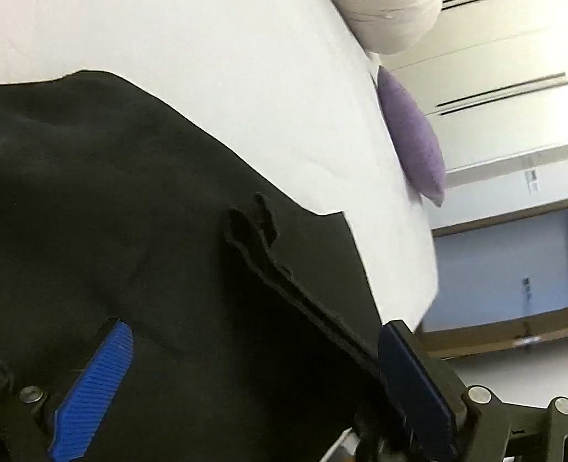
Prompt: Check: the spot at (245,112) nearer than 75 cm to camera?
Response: Yep.

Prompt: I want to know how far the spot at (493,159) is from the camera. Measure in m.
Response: 2.164 m.

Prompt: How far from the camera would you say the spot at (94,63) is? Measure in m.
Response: 0.169 m.

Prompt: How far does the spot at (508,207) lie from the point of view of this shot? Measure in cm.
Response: 225.0 cm.

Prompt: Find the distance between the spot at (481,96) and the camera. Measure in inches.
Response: 81.3 in.

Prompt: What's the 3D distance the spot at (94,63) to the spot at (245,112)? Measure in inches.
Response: 6.5 in.

